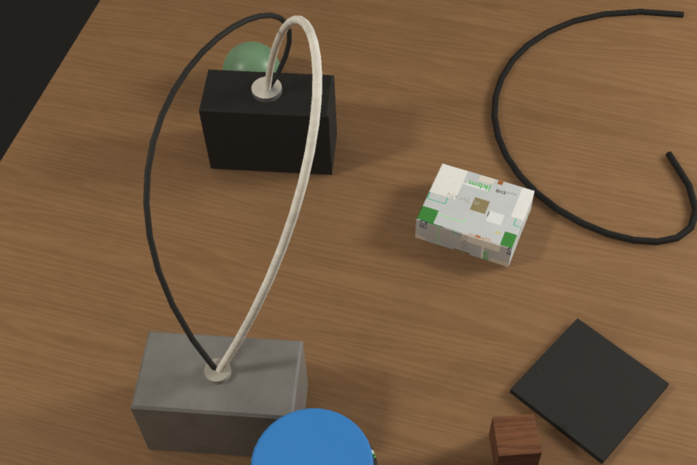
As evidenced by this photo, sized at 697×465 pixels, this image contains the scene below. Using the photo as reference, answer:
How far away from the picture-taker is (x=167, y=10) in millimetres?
1096

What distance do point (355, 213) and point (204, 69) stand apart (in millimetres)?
242

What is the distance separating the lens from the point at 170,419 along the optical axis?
2.461 feet

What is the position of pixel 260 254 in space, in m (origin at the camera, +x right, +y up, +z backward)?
(-0.078, -0.020, -0.906)

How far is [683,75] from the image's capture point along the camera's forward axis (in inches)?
40.21

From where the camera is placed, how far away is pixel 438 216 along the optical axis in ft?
2.922

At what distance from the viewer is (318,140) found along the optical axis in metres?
0.917

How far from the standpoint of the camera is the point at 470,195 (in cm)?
90.3

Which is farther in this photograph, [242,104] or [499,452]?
[242,104]

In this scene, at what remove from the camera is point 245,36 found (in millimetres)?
1069

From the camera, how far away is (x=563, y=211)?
91.8 cm

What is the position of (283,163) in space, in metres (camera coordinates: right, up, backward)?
(-0.060, 0.064, -0.948)

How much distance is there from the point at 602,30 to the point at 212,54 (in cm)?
40.5

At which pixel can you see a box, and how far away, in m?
(474, 214), 0.891 m

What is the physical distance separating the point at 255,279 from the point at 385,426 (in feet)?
0.586

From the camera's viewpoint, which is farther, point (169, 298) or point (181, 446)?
point (181, 446)

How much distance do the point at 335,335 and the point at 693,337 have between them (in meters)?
0.296
